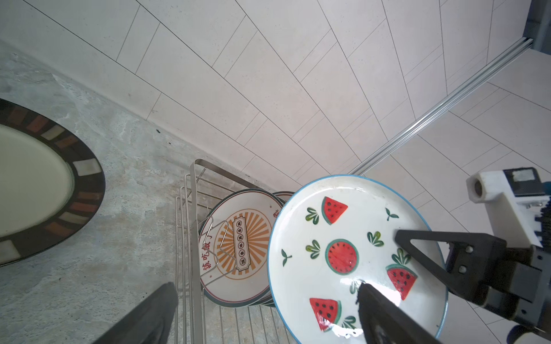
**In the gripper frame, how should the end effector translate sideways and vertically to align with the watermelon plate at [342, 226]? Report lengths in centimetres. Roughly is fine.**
Move 10 centimetres to the right and 8 centimetres down.

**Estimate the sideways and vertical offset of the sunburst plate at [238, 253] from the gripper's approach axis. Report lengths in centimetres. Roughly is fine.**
In the gripper's frame, pointing the fingers straight at the sunburst plate at [238, 253] calls for a shift of 5 centimetres to the left and 16 centimetres down.

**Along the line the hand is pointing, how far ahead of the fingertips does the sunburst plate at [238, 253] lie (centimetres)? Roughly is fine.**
It's 17 centimetres.

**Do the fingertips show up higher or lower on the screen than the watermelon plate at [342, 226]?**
In the camera image, the fingertips appear lower than the watermelon plate at [342, 226].

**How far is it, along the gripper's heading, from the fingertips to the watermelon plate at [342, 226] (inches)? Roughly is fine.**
I'd say 6 inches.

